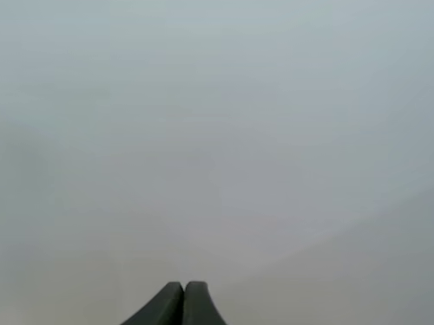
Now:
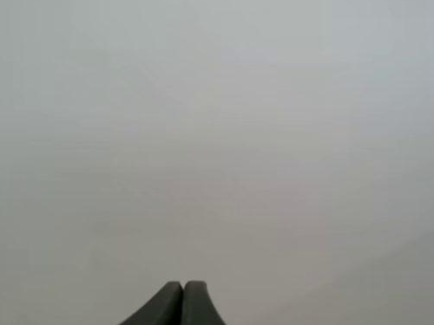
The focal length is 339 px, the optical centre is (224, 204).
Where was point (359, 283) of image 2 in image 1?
[411, 218]
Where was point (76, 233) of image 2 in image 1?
[92, 179]
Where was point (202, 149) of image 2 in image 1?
[219, 72]
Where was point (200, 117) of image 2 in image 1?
[212, 29]
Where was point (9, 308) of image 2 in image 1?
[45, 253]
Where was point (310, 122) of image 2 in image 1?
[358, 22]
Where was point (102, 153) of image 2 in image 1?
[102, 88]
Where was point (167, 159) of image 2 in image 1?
[178, 87]
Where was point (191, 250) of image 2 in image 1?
[217, 190]
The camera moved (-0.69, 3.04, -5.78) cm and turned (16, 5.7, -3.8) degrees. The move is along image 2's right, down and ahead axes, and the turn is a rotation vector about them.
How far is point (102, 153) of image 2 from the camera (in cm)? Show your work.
In image 1: (102, 88)
Lens distortion: small
Corrected for the turn = (102, 88) rotated by (-16, -5.7, 3.8) degrees = (75, 176)
Shift in x = 75 - 102 = -27 px
Pixels from centre = 75 - 224 = -149 px
Depth = (focal length · move right - pixels from centre · move ahead) / shift = (339 · (-0.69) - (-149) · (-5.78)) / (-27) = (-233.91 - 861.22) / (-27) = -1095.13 / (-27) = 40.6 cm
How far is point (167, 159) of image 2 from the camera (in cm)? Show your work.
In image 1: (178, 87)
Lens distortion: small
Corrected for the turn = (178, 87) rotated by (-16, -5.7, 3.8) degrees = (151, 181)
Shift in y = 181 - 159 = 22 px
Pixels from centre = 181 - 204 = -23 px
Depth = (focal length · move down - pixels from centre · move ahead) / shift = (339 · 3.04 - (-23) · (-5.78)) / 22 = (1030.56 - 132.94) / 22 = 897.62 / 22 = 40.8 cm
